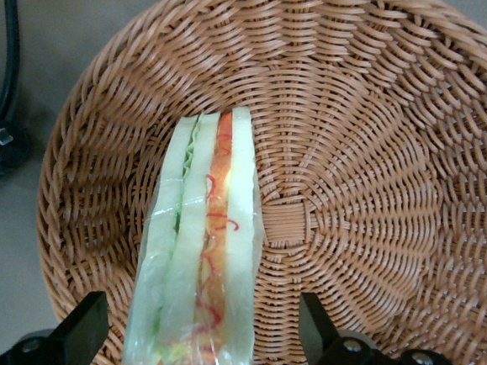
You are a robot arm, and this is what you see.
To be at the plastic-wrapped sandwich located at x=189, y=339, must the basket located at x=367, y=83 go farther from the camera or closer to it?
closer
The basket located at x=367, y=83 right or left of gripper?
right
In this photo, which way must the basket located at x=367, y=83 travel vertically to reach the plastic-wrapped sandwich located at x=189, y=339: up or down?
down
